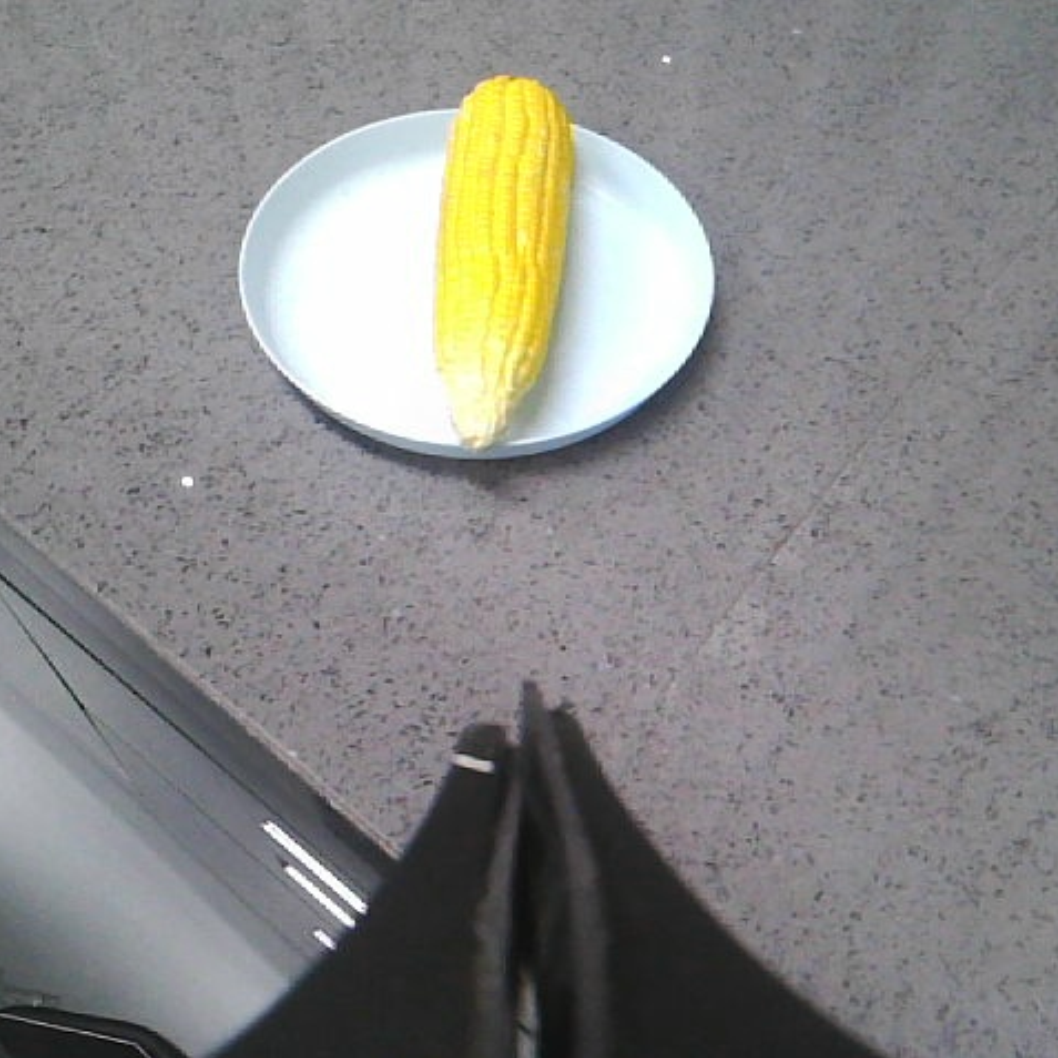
Operator: Before I do anything, I need to know how wide the corn is. Use cm.
Robot: To grasp the corn, the gripper must open about 4.5cm.
Operator: What's the camera depth reading for the corn? Use cm.
Robot: From the lens, the corn is about 39.8cm away.
Operator: Estimate the distance from the camera to the plate. Use cm.
Robot: The plate sits 45.0cm from the camera.
